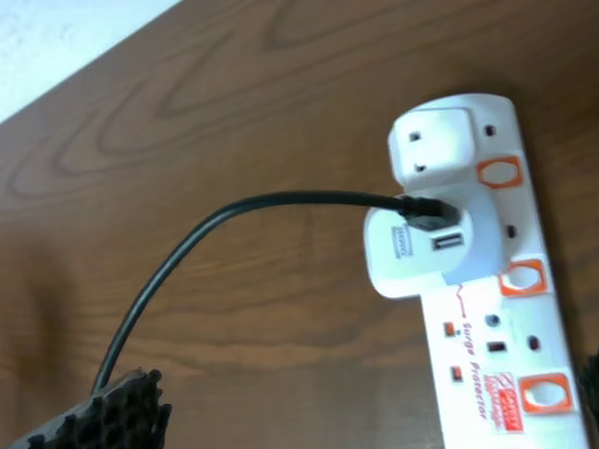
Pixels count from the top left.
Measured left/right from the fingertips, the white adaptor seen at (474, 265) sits 2.0 inches to the right.
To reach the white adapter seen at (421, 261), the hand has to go right.
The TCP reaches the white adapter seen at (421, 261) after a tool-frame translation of 1.1 inches to the right, 0.8 inches down and 4.1 inches forward.
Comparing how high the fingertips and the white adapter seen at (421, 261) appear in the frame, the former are lower.
